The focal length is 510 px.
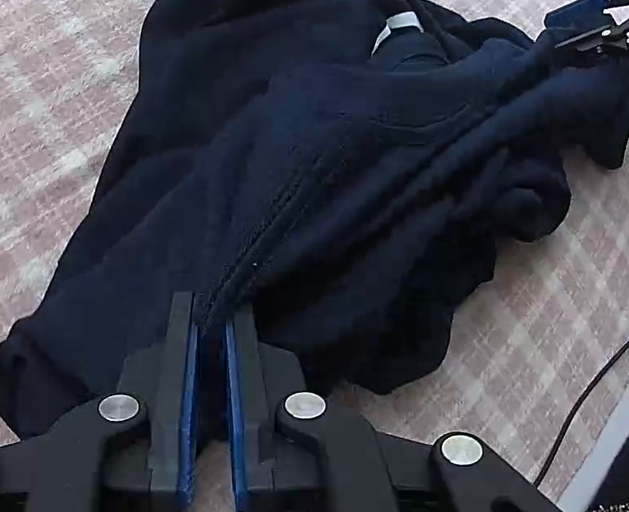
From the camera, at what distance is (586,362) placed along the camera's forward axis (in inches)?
11.76

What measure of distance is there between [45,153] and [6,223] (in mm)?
41

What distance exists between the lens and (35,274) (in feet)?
0.681

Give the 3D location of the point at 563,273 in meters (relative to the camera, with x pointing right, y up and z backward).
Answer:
(0.166, -0.017, -0.308)

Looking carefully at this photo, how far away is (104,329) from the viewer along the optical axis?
161 mm

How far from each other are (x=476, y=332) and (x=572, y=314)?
8.4cm

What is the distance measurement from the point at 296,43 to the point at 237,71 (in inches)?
1.32

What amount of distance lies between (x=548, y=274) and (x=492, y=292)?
0.051 meters

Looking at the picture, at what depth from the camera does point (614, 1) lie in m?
0.306

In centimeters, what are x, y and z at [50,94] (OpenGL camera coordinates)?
(-13.7, 8.3, -22.9)

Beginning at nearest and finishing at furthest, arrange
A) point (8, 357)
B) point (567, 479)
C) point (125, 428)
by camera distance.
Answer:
point (125, 428)
point (8, 357)
point (567, 479)

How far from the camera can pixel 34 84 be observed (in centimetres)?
22.8

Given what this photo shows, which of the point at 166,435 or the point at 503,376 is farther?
the point at 503,376

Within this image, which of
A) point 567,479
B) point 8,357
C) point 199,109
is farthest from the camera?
point 567,479

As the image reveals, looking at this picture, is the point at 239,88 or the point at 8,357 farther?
the point at 239,88

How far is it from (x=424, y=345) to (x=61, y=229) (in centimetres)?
17.7

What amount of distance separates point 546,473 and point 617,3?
0.330m

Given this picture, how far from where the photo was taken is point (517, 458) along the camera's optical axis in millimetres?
266

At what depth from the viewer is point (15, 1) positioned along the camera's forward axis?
0.768 feet

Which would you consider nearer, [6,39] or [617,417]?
[6,39]

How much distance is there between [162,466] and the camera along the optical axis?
6.7cm

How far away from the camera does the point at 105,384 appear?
159 mm

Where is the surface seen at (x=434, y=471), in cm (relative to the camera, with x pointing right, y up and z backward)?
(1.9, -3.2, -6.9)
